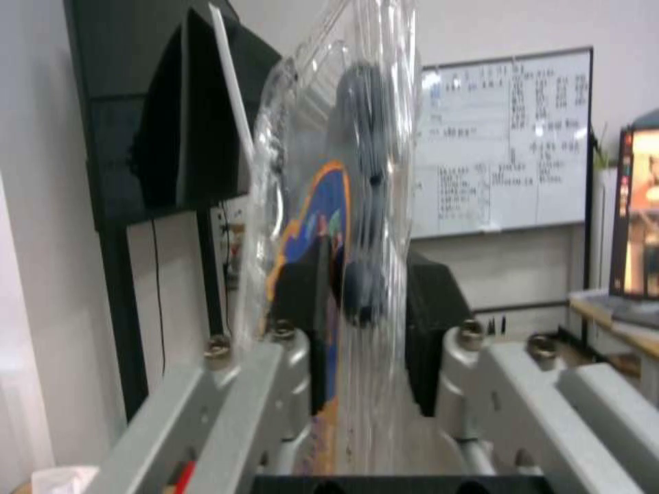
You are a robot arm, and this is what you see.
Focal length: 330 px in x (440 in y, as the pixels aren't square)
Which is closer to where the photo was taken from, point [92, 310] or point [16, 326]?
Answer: It looks like point [16, 326] is nearer.
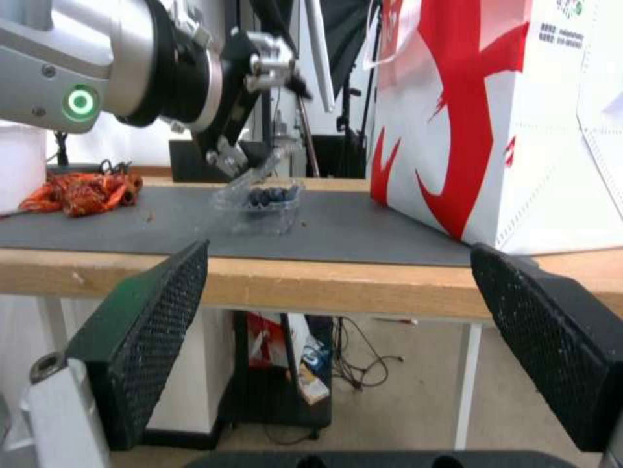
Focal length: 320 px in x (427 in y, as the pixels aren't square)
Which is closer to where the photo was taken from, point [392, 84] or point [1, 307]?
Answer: It looks like point [392, 84] is nearer.
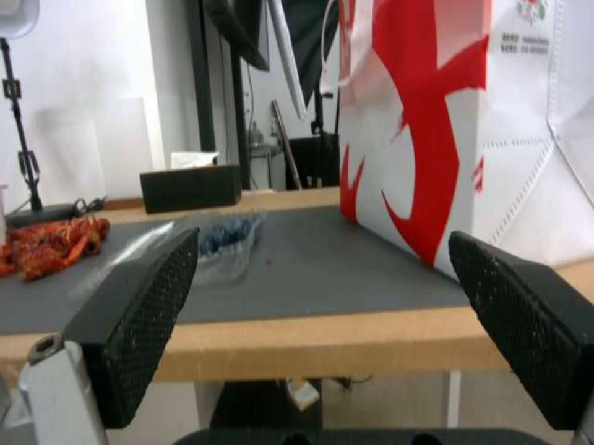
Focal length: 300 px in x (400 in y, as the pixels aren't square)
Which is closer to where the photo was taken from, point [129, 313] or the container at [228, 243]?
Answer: It looks like point [129, 313] is nearer.
